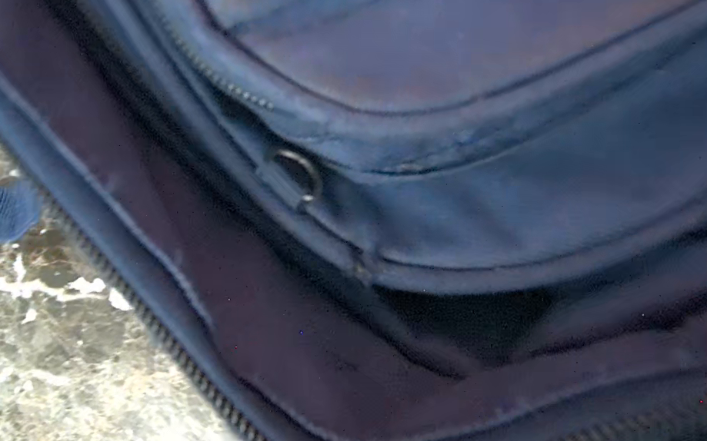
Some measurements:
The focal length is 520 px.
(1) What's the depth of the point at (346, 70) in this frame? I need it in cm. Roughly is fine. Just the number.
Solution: 10
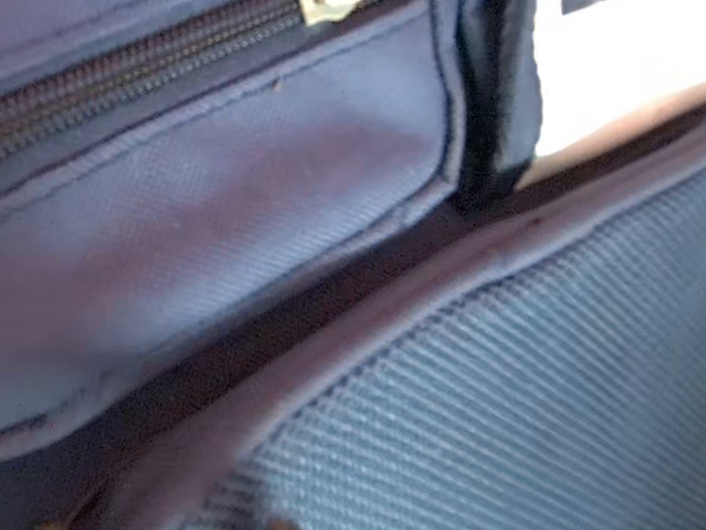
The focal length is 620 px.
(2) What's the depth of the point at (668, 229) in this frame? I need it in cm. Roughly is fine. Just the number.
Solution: 16
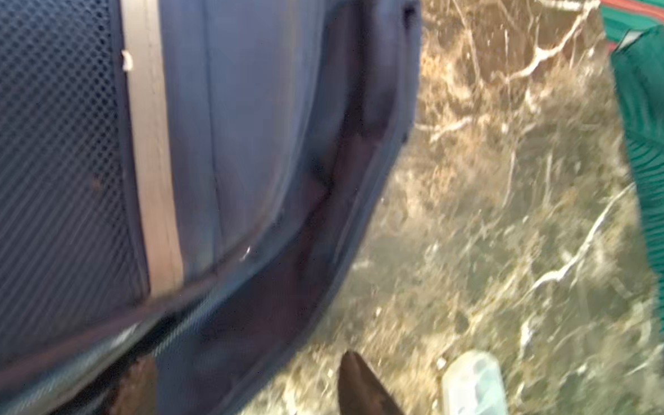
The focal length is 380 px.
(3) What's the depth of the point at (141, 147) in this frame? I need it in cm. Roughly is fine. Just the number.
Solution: 10
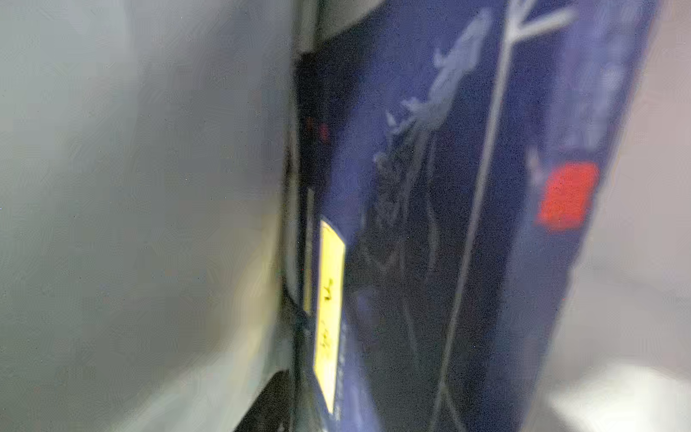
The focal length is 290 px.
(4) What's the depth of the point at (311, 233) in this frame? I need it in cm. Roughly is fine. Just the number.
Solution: 17
